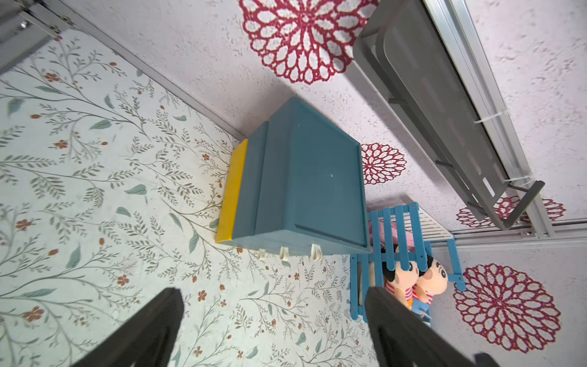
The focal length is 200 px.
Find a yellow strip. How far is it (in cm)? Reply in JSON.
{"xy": [239, 153], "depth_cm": 44.0}
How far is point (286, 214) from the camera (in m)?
0.259
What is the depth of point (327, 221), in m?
0.302
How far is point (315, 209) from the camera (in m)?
0.293
